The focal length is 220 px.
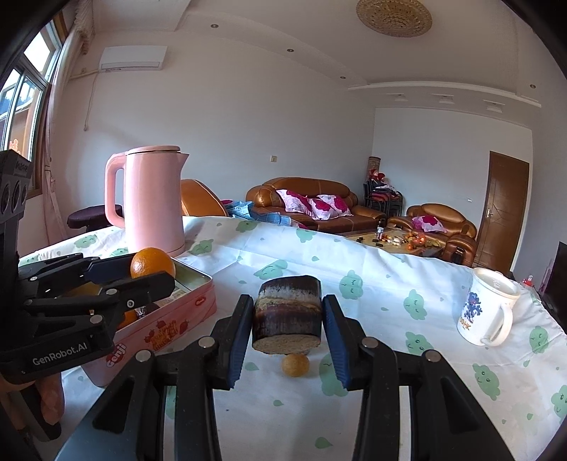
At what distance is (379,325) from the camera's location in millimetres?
268

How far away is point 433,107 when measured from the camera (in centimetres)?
286.8

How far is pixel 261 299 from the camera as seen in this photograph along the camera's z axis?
0.363ft

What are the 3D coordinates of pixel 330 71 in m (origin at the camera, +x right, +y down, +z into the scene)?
(0.742, -2.920, 2.757)

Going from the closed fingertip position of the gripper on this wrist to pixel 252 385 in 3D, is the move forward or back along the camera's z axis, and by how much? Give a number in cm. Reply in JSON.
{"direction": "forward", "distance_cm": 4.0}

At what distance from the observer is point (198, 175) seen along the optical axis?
234.8cm

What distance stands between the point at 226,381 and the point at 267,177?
3.040 m

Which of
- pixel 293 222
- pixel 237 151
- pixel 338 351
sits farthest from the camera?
pixel 237 151

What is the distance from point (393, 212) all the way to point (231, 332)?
4256mm

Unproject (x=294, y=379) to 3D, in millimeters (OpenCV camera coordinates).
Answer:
(8, 130, 181)

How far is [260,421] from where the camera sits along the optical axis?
13.3 centimetres

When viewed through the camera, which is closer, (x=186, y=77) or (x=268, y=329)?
(x=268, y=329)

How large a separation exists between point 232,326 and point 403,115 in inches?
195.73

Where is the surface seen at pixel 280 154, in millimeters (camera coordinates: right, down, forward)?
(-75, -1294, 2953)

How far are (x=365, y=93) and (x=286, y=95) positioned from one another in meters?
1.843

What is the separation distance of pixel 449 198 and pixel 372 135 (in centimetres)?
215.5

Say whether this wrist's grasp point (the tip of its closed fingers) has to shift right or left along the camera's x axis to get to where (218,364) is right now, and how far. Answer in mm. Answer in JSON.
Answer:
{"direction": "left", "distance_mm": 26}

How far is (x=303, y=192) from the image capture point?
2976 mm

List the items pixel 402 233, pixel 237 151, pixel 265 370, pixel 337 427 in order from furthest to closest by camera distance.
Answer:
pixel 237 151 > pixel 402 233 > pixel 265 370 > pixel 337 427

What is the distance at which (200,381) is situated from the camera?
2.17 inches

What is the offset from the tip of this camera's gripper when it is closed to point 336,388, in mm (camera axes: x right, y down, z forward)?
(47, 101, 43)

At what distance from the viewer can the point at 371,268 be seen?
37.3 cm

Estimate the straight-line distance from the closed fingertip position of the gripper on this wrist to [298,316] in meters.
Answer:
0.031

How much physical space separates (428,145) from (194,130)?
3.998m

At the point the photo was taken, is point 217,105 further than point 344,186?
No

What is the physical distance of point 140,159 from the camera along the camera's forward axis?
0.318 m
